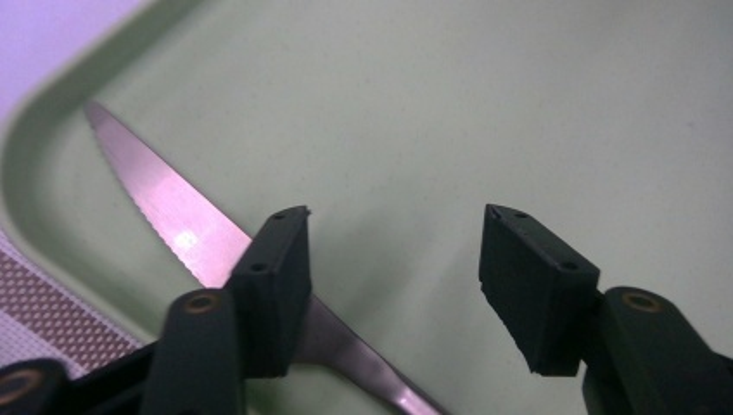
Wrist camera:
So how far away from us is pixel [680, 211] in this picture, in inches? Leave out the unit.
6.6
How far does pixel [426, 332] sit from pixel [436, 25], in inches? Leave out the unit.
5.0
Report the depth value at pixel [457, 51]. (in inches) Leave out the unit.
6.3
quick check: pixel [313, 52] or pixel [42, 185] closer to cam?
pixel [42, 185]
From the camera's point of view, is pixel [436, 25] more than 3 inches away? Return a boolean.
True
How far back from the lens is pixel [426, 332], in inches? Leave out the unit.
5.3
